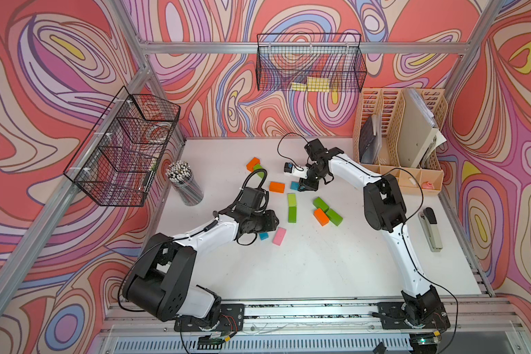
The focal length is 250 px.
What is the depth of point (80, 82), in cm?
67.7
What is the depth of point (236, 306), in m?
0.762
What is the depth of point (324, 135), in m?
1.275
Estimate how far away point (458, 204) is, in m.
1.021
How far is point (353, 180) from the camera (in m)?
0.713
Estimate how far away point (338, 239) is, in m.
0.917
